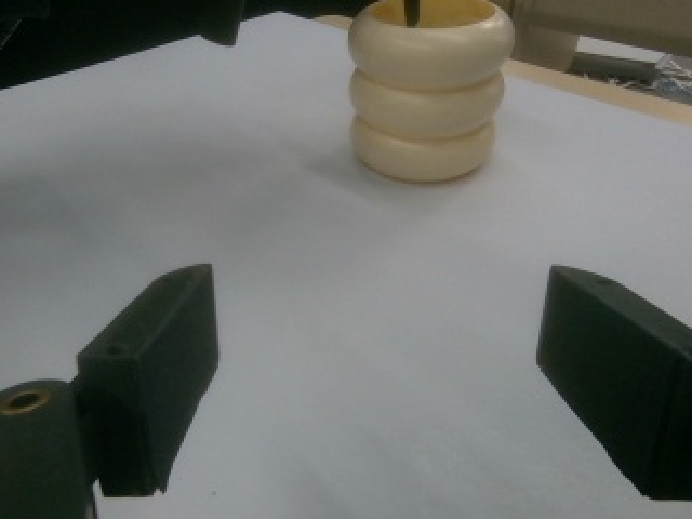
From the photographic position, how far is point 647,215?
29.6cm

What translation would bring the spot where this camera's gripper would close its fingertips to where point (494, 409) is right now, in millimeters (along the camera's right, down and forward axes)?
(57, 58, 89)

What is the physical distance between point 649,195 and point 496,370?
18.7 cm

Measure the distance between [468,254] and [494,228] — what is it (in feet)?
0.099

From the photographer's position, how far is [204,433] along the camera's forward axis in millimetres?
196

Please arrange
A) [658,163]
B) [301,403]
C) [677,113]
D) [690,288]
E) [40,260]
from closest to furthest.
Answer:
[301,403], [690,288], [40,260], [658,163], [677,113]

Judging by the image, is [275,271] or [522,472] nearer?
[522,472]

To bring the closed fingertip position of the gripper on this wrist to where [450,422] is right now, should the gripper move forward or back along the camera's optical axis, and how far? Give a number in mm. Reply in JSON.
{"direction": "forward", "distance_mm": 85}

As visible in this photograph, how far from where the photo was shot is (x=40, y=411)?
60mm

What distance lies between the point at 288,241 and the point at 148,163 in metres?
0.153

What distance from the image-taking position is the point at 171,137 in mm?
391

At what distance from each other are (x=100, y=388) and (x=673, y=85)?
8.284ft

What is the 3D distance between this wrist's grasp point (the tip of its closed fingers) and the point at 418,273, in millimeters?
156

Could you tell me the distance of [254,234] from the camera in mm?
293

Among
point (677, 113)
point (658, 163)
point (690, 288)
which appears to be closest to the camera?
point (690, 288)

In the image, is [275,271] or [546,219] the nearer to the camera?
[275,271]

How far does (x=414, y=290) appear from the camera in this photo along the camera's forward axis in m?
0.254

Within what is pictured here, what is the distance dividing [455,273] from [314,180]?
0.128 meters

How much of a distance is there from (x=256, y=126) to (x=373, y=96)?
13.7 centimetres

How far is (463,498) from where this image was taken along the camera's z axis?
0.175m

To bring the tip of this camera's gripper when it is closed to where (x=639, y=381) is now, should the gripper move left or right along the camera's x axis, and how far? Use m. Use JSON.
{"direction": "right", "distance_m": 0.040}

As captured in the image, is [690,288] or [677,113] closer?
[690,288]

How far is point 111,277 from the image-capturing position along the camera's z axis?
0.878 ft

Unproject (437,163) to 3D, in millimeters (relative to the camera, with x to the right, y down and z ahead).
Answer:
(60, -64, 312)

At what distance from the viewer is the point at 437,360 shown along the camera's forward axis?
221mm

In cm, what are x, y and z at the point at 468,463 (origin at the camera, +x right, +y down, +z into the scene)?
(4.8, 8.0, 18.4)

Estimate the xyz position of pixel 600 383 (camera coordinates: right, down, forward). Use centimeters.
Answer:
(4.5, 2.2, 8.4)
